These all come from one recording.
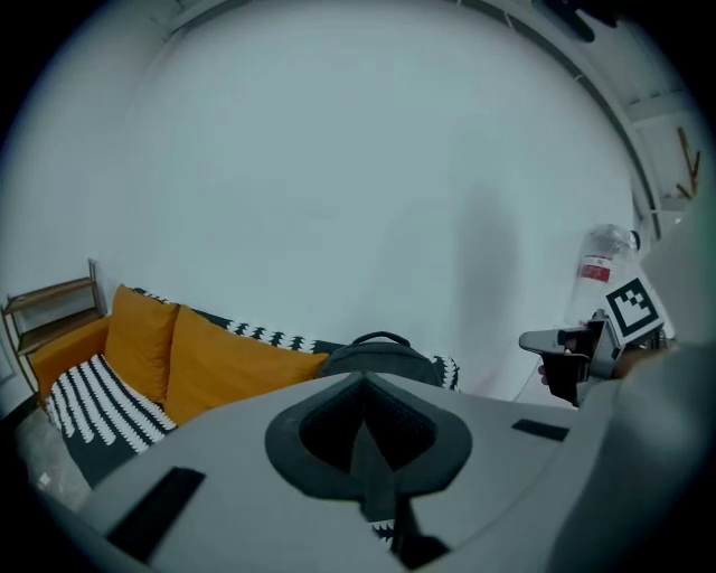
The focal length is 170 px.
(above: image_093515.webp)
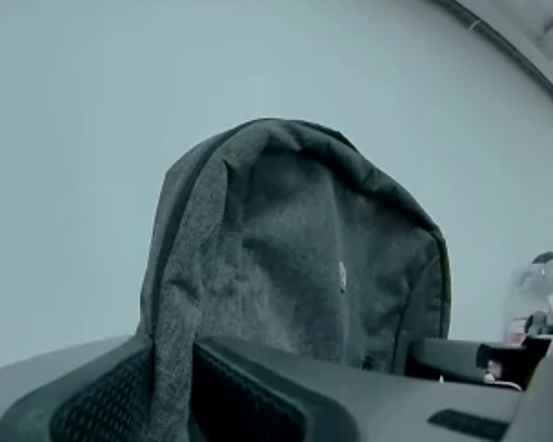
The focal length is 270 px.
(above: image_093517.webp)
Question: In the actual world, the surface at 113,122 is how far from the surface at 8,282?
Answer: 440 millimetres

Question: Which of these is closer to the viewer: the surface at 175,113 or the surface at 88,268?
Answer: the surface at 88,268

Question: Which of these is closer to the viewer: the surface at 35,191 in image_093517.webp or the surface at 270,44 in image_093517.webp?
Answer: the surface at 35,191 in image_093517.webp

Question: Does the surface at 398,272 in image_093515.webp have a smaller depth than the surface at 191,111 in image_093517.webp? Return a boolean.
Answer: true

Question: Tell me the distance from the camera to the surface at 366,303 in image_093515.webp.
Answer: 502 millimetres

